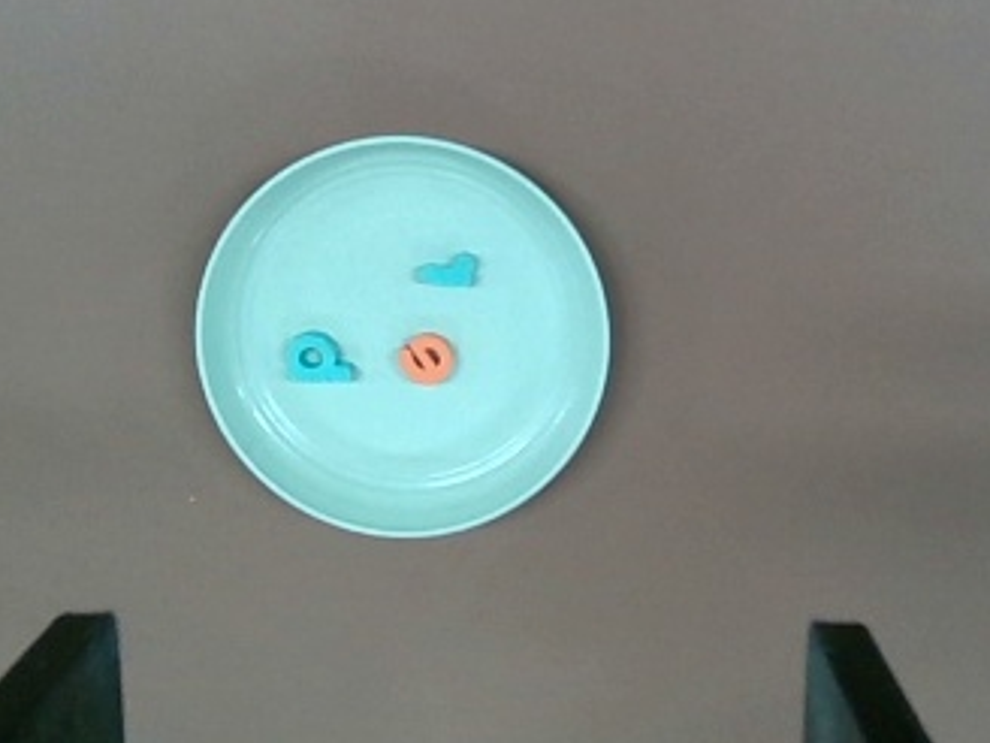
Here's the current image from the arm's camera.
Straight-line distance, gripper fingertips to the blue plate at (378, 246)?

roughly 0.416 meters

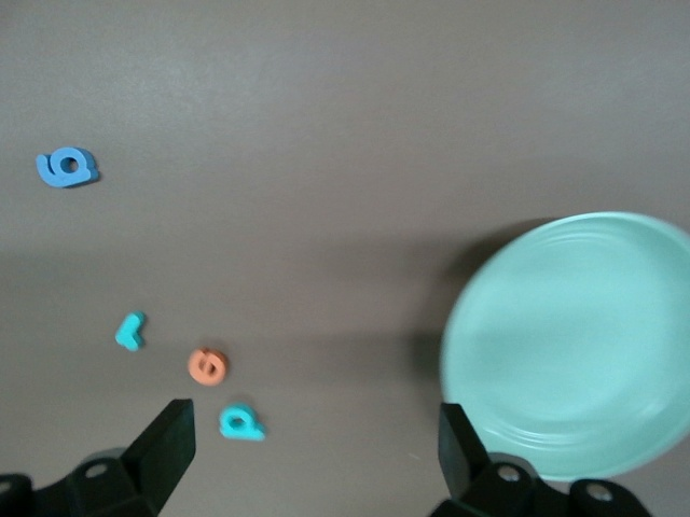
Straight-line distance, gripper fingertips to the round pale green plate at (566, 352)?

roughly 0.222 meters

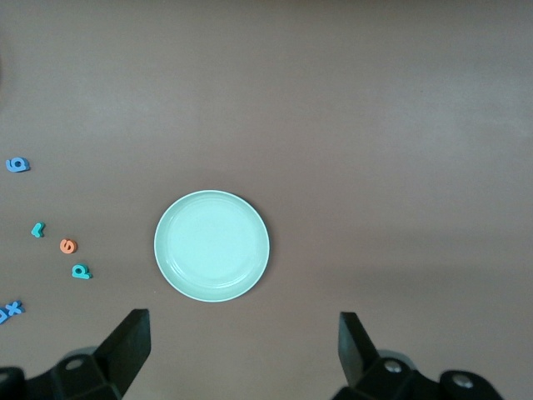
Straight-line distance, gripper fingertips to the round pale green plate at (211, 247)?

roughly 0.421 meters

